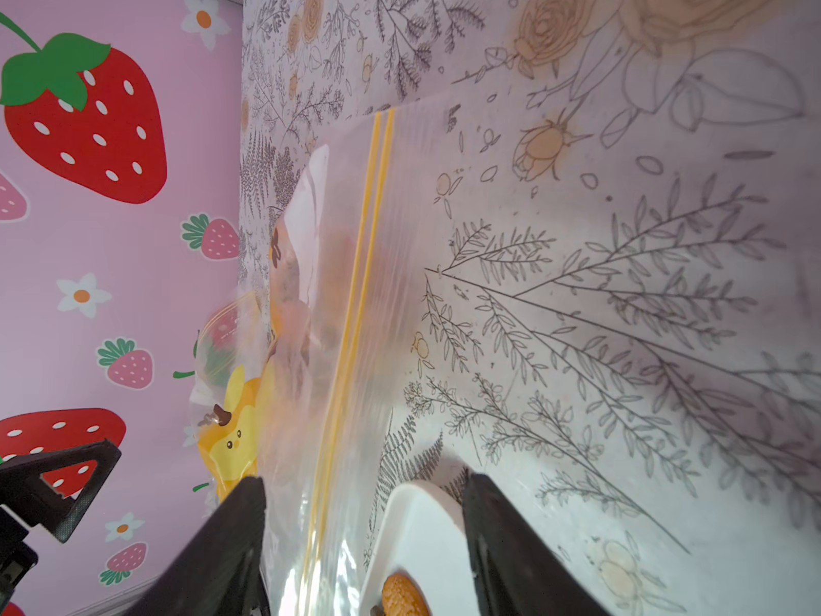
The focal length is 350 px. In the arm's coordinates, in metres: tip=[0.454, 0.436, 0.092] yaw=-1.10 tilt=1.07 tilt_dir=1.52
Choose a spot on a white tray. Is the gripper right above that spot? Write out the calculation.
White tray: at (421, 546)
Spot straight below the gripper: (525, 441)
Gap right in the picture: about -0.061 m
Gap up in the picture: about -0.073 m
Picture right, in the arm's axes = (cos(yaw), sin(yaw)) = (cos(-1.10), sin(-1.10)) = (0.454, -0.891)
Picture up, in the arm's axes = (-sin(yaw), cos(yaw)) = (0.891, 0.454)
Move = gap right * picture right + gap up * picture up = -0.061 * (0.454, -0.891) + (-0.073) * (0.891, 0.454) = (-0.093, 0.021) m
New position = tip + move = (0.454, 0.436) + (-0.093, 0.021) = (0.361, 0.457) m
Distance to move = sqrt((-0.093)^2 + 0.021^2) = 0.095 m
Lined up (within 0.02 m)? 0.095 >= 0.02, so no
